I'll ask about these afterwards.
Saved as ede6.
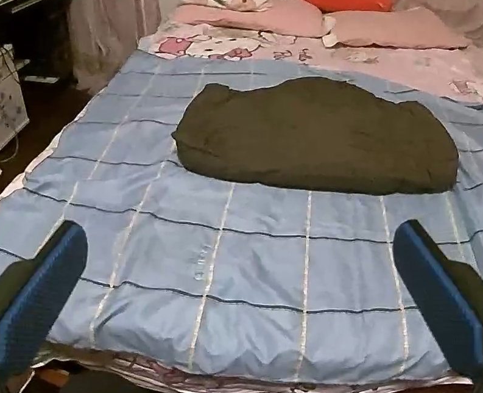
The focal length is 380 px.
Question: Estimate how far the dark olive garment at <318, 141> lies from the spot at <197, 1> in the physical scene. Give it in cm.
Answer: 109.9

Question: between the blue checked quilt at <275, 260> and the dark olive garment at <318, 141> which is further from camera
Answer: dark olive garment

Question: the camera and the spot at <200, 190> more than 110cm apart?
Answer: No

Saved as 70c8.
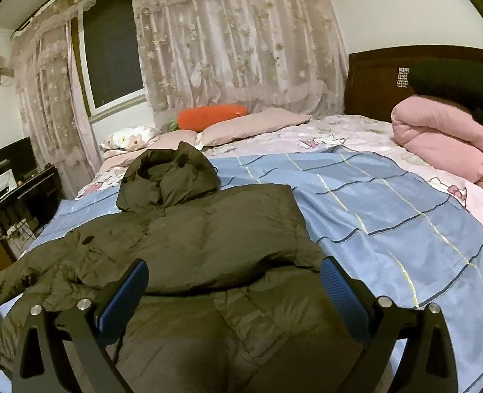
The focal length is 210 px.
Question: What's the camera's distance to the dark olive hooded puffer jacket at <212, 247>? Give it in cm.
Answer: 26.6

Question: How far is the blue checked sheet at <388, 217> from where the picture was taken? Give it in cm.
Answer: 31.6

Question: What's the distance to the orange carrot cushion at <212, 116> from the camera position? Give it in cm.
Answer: 132.0

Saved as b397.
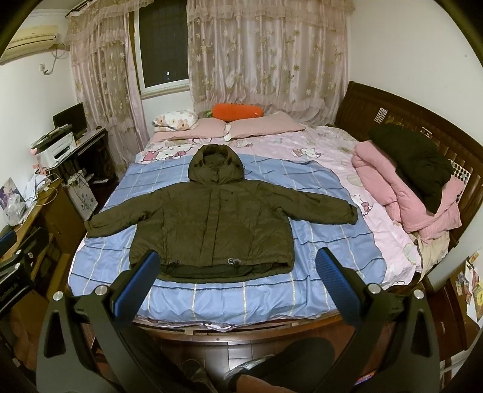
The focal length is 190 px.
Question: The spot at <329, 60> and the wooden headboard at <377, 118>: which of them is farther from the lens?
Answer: spot at <329, 60>

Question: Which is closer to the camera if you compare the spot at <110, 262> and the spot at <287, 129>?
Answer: spot at <110, 262>

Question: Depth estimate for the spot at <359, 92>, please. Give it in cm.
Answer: 136.9

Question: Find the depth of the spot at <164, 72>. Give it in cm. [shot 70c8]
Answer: 121.7

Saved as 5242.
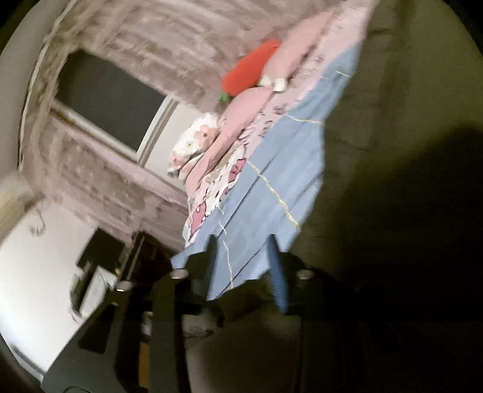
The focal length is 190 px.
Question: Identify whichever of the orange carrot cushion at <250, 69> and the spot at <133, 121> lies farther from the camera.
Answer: spot at <133, 121>

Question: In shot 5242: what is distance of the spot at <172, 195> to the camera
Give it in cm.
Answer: 130.2

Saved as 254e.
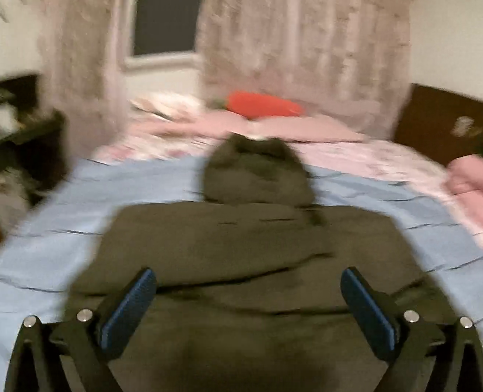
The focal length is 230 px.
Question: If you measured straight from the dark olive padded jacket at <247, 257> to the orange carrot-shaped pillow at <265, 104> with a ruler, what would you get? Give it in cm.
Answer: 123.9

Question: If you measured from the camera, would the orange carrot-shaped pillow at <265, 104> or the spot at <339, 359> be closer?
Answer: spot at <339, 359>

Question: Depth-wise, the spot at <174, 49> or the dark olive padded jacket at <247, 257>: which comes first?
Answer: dark olive padded jacket at <247, 257>

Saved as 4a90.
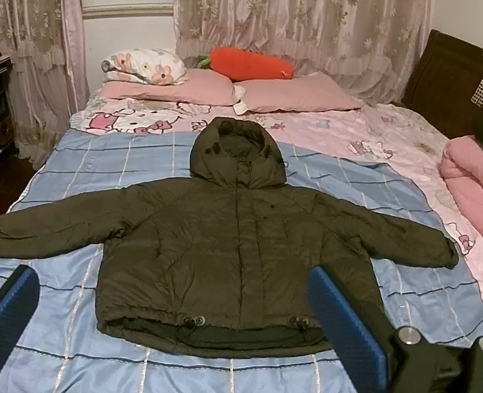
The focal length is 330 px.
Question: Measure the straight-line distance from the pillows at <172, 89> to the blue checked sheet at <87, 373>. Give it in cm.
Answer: 133.2

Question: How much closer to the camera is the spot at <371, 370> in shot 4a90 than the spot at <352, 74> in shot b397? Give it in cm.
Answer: 134.9

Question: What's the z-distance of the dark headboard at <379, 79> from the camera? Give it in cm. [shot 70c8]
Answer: 105.4

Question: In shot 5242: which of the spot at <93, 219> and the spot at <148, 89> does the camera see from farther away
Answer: spot at <93, 219>

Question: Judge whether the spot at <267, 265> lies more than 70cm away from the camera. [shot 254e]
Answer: No

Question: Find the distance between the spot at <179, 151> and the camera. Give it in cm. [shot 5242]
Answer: 86.4

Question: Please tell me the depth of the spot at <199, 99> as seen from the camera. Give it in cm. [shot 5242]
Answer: 103.1

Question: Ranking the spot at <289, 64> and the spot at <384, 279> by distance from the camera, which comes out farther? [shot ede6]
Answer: spot at <289, 64>

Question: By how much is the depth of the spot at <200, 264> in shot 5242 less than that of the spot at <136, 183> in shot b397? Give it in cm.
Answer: 92.6

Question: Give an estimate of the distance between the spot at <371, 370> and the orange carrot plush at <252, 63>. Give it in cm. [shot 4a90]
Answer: 181.1

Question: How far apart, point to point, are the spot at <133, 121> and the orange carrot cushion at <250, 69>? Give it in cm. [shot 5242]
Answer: 91.0

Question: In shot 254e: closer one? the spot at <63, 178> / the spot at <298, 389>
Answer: spot at <298, 389>

